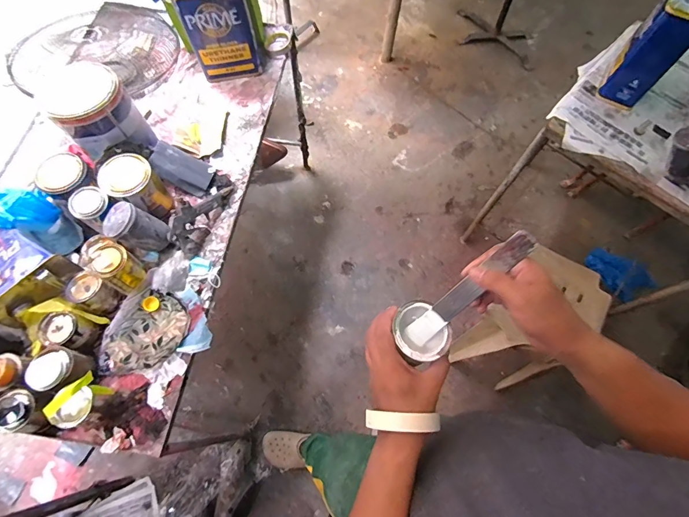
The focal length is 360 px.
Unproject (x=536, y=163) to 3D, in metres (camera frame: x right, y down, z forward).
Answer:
(0.996, -0.492, 1.870)

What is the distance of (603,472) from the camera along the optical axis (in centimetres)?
30.0

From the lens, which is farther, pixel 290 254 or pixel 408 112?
pixel 408 112

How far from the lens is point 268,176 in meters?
1.797

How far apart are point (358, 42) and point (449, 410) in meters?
2.056

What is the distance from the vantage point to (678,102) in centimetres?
103.7

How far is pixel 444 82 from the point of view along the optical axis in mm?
2113

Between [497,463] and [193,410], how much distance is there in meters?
1.302

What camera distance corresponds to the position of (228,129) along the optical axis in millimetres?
999

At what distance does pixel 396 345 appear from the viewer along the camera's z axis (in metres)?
0.424

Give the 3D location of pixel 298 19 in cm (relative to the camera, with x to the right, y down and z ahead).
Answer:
(-30.1, -155.7, 234.6)

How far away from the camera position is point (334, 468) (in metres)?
0.750

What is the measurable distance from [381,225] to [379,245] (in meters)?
0.105

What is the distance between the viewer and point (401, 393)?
0.405 meters

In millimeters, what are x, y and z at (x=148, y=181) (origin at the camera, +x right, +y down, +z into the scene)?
(-430, -170, 791)

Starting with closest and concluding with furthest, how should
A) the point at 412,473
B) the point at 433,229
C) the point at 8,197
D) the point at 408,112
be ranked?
the point at 412,473 → the point at 8,197 → the point at 433,229 → the point at 408,112

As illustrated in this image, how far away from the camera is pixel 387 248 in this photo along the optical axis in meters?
1.675

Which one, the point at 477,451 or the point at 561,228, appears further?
the point at 561,228

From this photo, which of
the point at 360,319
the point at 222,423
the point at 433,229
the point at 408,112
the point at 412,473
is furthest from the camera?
the point at 408,112

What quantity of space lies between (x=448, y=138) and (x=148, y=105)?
1.433 m

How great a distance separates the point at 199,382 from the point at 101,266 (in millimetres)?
861

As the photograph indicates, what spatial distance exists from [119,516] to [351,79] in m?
2.130

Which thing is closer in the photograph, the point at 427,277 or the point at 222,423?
the point at 222,423
